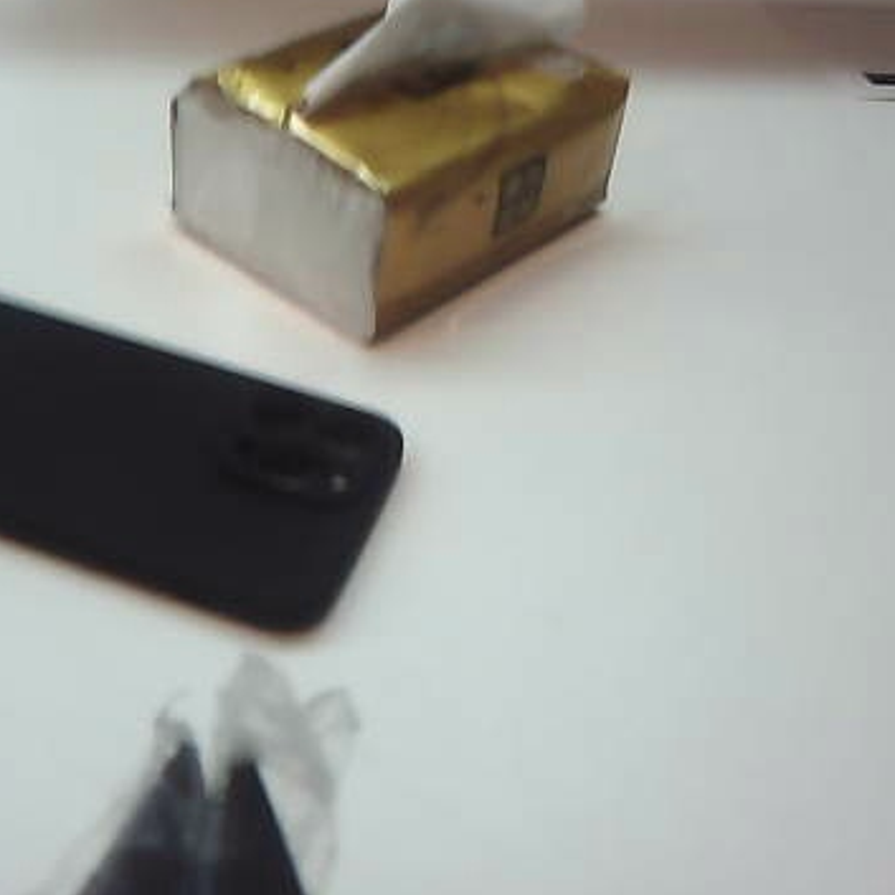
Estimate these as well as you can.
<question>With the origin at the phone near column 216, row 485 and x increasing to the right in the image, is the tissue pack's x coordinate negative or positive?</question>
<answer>positive</answer>
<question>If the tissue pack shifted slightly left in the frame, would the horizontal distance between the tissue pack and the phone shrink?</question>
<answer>yes</answer>
